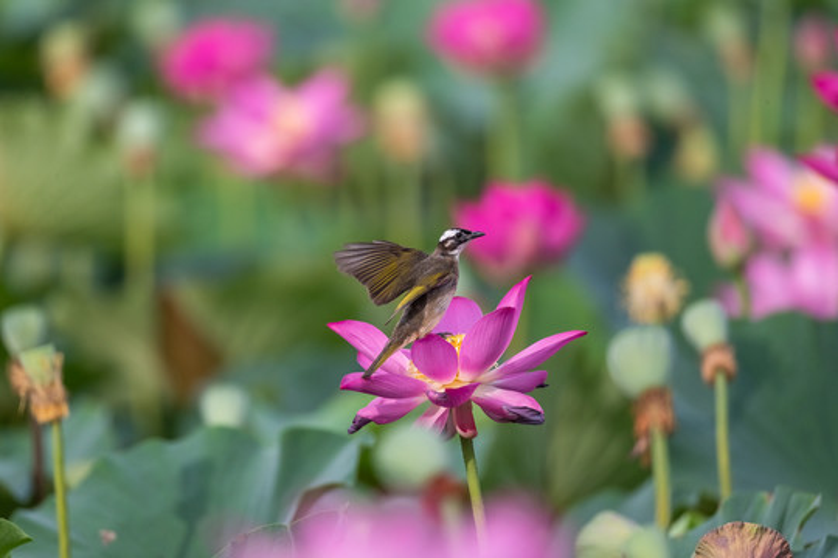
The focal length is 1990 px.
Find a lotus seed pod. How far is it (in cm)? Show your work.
Location: (640, 358)
Endpoints: (624, 392), (655, 326)
Span in pixels = √((655 − 624)² + (392 − 326)²) = 73 px
Actual span ≈ 7.8 cm
Distance = focal length × actual span ÷ span in pixels = 1990 × 7.8 ÷ 73 = 212.6 cm
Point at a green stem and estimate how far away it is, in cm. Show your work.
Location: (722, 436)
Endpoints: (720, 372), (725, 499)
Span in pixels = √((725 − 720)² + (499 − 372)²) = 127 px
Actual span ≈ 13.7 cm
Distance = focal length × actual span ÷ span in pixels = 1990 × 13.7 ÷ 127 = 214.7 cm
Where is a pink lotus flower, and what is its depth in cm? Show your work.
Location: (453, 371)
Endpoints: (342, 383), (584, 334)
Span in pixels = √((584 − 342)² + (383 − 334)²) = 247 px
Actual span ≈ 21.5 cm
Distance = focal length × actual span ÷ span in pixels = 1990 × 21.5 ÷ 247 = 173.2 cm
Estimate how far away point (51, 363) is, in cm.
198.6
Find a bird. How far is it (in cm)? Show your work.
Location: (408, 279)
Endpoints: (363, 372), (464, 230)
Span in pixels = √((464 − 363)² + (372 − 230)²) = 174 px
Actual span ≈ 15.5 cm
Distance = focal length × actual span ÷ span in pixels = 1990 × 15.5 ÷ 174 = 177.3 cm
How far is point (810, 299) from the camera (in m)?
2.797
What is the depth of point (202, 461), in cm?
215.4
